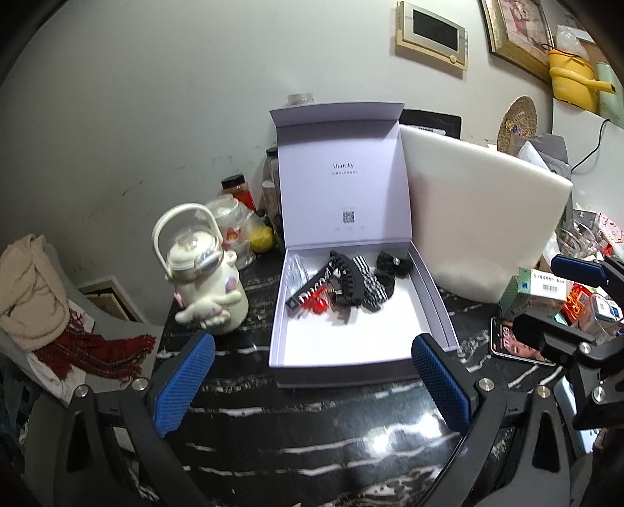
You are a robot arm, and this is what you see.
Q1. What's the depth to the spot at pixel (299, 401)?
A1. Approximately 26.3 cm.

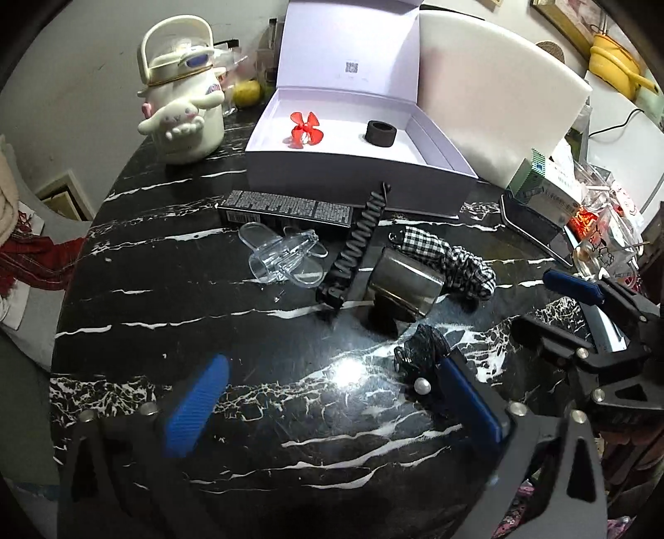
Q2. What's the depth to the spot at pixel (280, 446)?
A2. Approximately 12.7 cm.

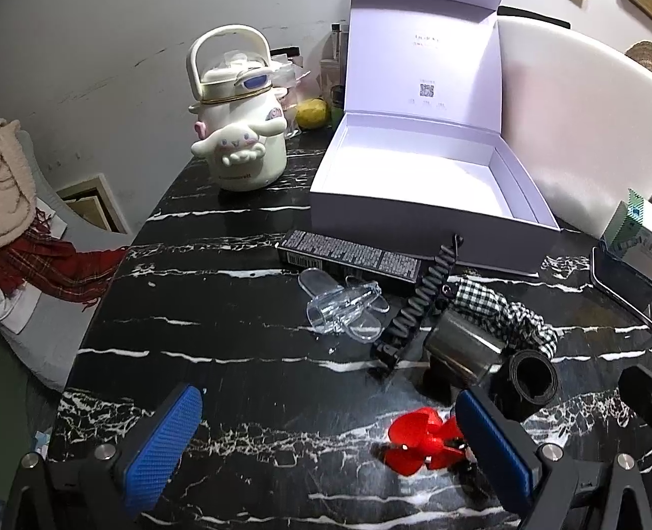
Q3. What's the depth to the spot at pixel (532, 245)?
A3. Approximately 23.0 cm.

